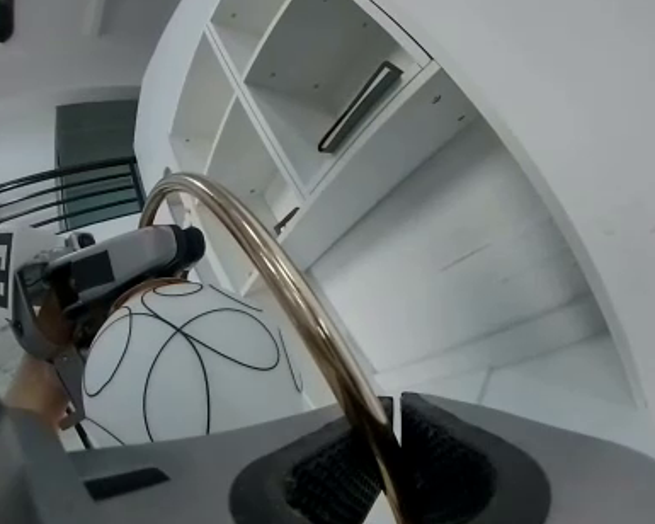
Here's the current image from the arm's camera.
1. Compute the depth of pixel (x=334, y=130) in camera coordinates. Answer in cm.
34.3 centimeters
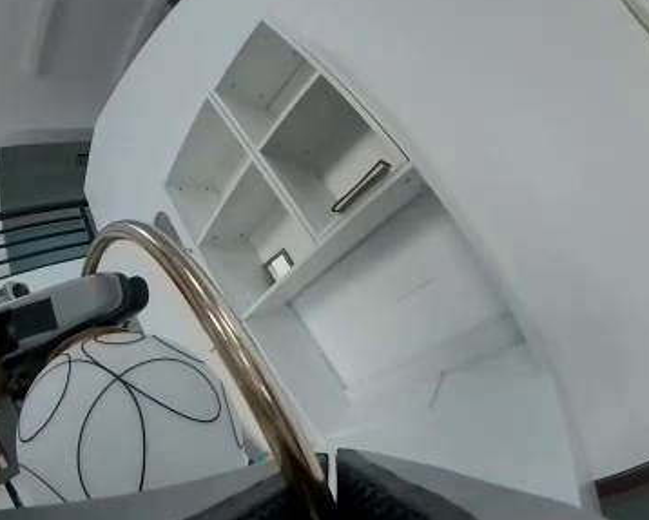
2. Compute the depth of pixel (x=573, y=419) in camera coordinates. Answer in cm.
55.9 centimeters
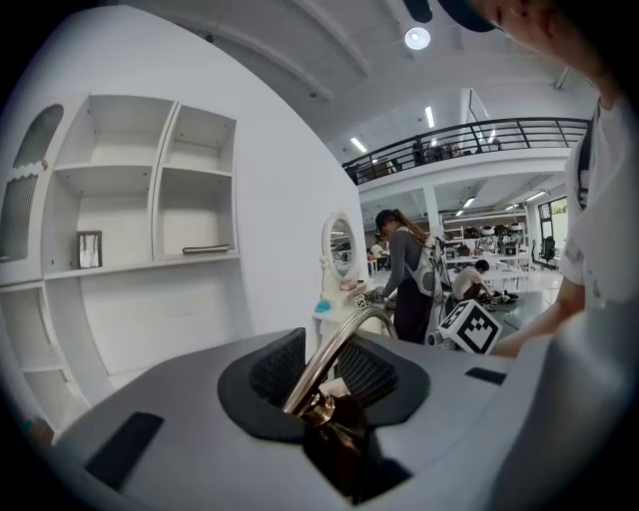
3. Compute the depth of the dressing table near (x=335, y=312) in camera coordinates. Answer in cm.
113.0 centimeters
